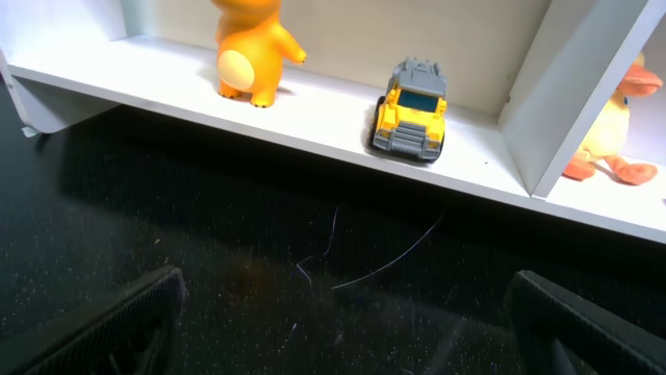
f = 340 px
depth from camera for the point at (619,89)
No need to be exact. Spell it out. Twelve inches.
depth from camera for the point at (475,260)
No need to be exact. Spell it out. Thirteen inches.
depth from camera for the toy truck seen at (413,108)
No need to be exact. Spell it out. Eleven inches.
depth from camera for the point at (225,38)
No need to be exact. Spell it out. Twelve inches.
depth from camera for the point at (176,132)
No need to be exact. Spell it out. Eighteen inches.
